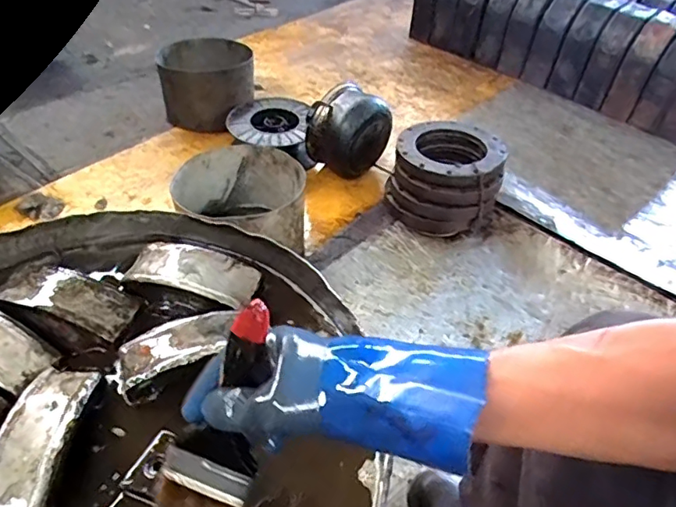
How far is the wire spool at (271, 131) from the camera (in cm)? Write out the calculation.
Edge pixels: (225, 127), (316, 162)
Physical size ~ 27.1 cm
Size in pixels = sqrt((316 - 225)**2 + (162 - 127)**2) = 97 px
Focal length ~ 540 px
Distance = focal length * physical size / size in pixels = 540 * 27.1 / 97 = 150.9 cm
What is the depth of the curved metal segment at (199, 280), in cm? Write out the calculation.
Edge pixels: (136, 257), (257, 288)
Physical size ~ 14.8 cm
Size in pixels = sqrt((257 - 136)**2 + (288 - 257)**2) = 125 px
Distance = focal length * physical size / size in pixels = 540 * 14.8 / 125 = 63.9 cm
